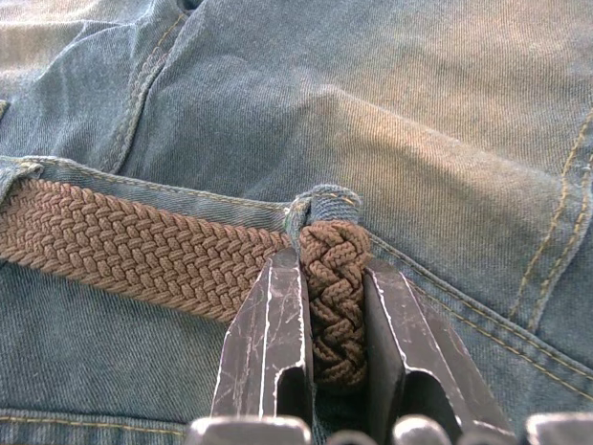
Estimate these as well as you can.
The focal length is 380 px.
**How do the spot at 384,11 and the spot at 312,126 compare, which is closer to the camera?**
The spot at 312,126.

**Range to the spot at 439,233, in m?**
0.115m.

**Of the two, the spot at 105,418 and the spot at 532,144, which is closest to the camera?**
The spot at 105,418.

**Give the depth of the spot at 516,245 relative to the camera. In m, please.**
0.110m.

